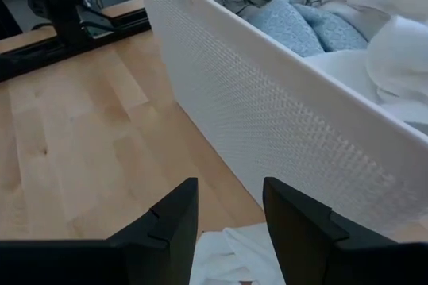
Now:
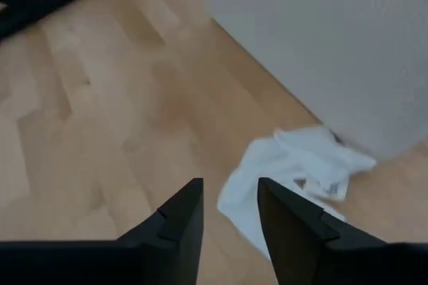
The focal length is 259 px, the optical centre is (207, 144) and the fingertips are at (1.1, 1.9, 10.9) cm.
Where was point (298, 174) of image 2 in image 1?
[244, 277]
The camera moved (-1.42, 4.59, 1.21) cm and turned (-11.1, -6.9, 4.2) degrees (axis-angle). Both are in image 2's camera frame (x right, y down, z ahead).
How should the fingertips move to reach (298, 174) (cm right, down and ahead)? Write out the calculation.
Same point in image 1: (244, 277)
Lens distortion: small
Without the rotation = (244, 277) rotated by (11.1, 6.9, -4.2) degrees = (280, 217)
Shift in y = 217 - 174 = 43 px
Pixels from centre = 217 - 144 = 73 px
Depth = (focal length * move down - pixels from centre * move ahead) / shift = (259 * 4.59 - 73 * 1.21) / 43 = (1188.81 - 88.33) / 43 = 1100.48 / 43 = 25.6 cm
Right of the camera = (x - centre x) * depth / focal length = (298 - 207) * 25.6 / 259 = 9.0 cm
Down from the camera = (y - centre y) * depth / focal length = (174 - 144) * 25.6 / 259 = 3.0 cm
From the fingertips = (right, down, depth) - fingertips = (9.0, 3.0, 25.6) - (1.1, 1.9, 10.9) = (7.9, 1.1, 14.7) cm
Is that point where the fingertips would close? no
